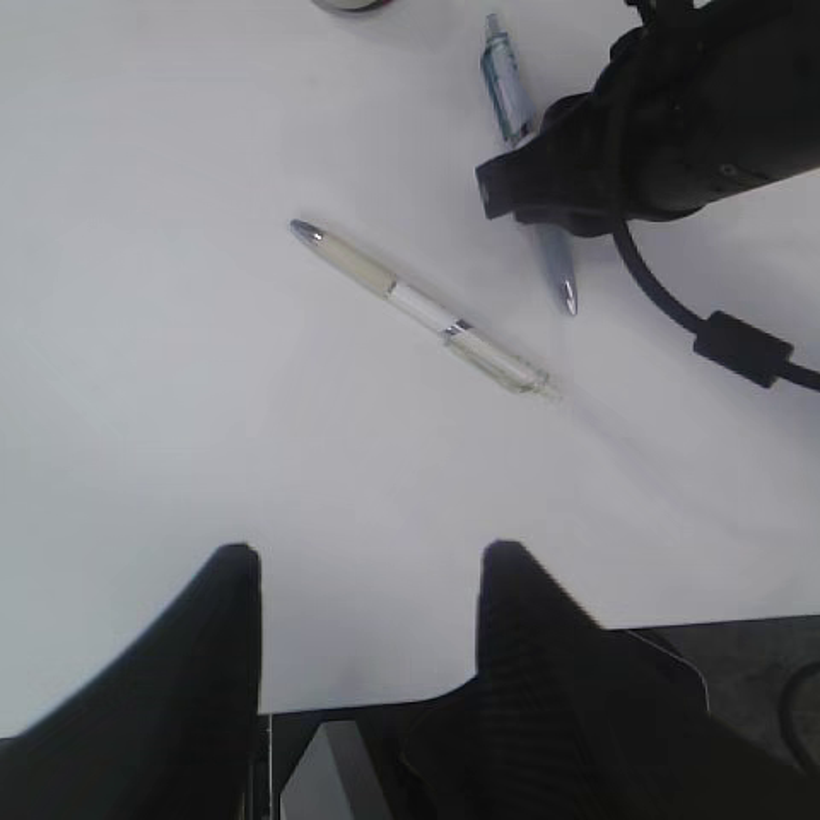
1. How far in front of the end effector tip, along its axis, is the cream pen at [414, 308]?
Roughly 10.5 in
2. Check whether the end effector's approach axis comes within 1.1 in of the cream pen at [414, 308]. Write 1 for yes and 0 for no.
0
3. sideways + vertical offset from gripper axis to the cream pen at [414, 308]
0.9 in right, 1.3 in down
